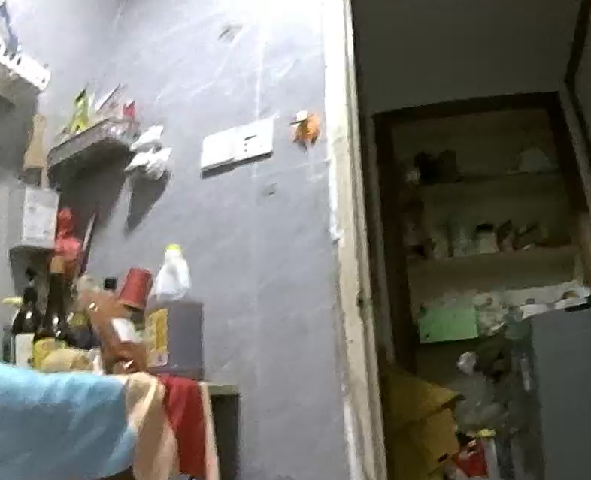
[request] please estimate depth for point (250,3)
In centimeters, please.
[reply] 117.4 cm
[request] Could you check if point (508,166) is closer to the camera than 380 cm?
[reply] yep
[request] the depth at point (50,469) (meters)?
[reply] 0.399 m
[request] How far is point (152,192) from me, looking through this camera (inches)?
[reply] 42.1 in
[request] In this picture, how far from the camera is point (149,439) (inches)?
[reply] 22.3 in
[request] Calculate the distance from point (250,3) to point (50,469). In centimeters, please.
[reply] 118.1 cm
